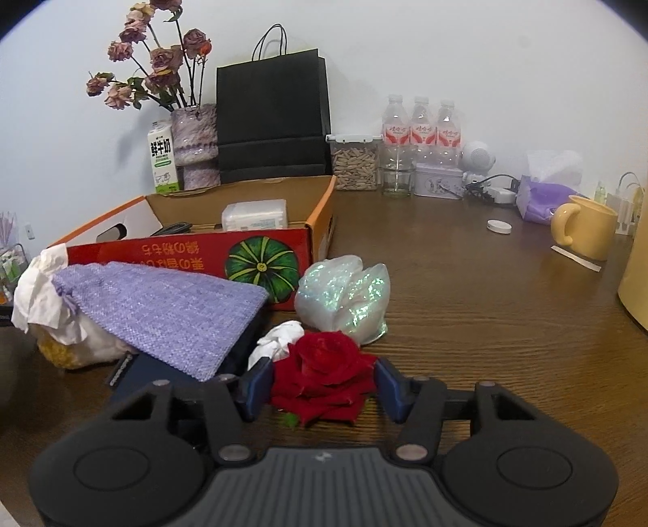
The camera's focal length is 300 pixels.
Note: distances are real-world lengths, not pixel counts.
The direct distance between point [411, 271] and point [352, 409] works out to 20 centimeters.
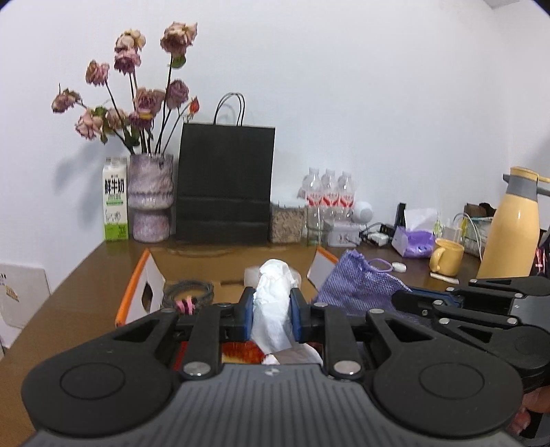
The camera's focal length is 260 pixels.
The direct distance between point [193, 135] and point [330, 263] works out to 47 centimeters.
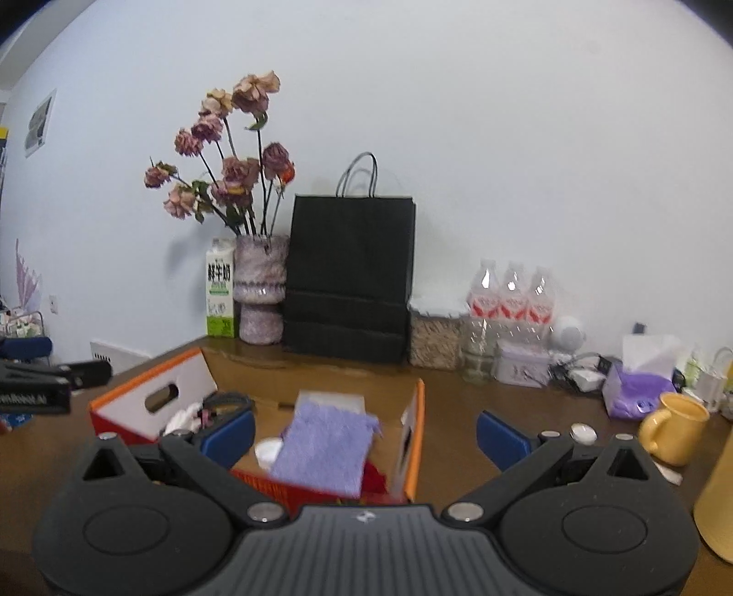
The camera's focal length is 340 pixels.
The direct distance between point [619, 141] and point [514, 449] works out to 86 centimeters.
